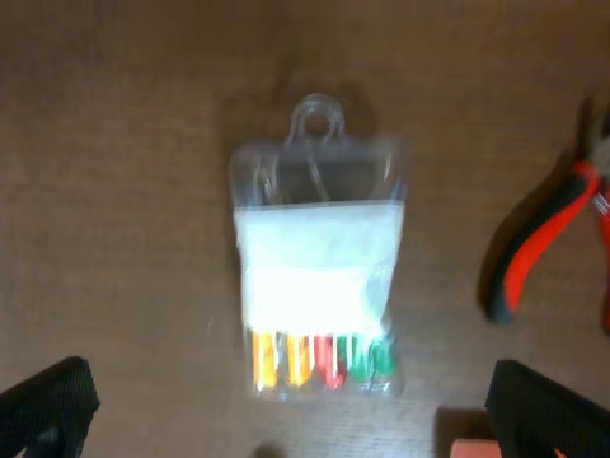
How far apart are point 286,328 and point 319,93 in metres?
0.105

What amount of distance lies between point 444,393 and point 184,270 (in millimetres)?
143

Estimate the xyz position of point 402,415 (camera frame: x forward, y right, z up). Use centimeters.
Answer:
(21.1, 4.9, -9.4)

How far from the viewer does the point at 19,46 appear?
17.5 centimetres

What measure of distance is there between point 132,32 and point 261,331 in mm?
142

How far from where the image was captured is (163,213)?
18.9 centimetres

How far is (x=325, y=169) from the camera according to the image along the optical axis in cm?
16.3

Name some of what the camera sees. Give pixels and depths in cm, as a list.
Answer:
- white label (319, 275): 16.0 cm

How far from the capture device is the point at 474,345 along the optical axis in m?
0.209

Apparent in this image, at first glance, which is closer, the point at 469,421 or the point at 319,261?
the point at 319,261

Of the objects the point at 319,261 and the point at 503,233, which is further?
the point at 503,233

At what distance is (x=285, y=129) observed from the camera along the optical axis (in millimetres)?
189

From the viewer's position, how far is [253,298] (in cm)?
16.5

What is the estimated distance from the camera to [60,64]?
17.8 cm

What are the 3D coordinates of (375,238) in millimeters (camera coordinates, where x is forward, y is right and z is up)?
(159, 27, -4)

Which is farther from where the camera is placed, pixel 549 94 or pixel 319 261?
pixel 549 94

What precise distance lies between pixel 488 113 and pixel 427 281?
0.084 meters

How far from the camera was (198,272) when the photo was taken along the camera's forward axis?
0.193 metres
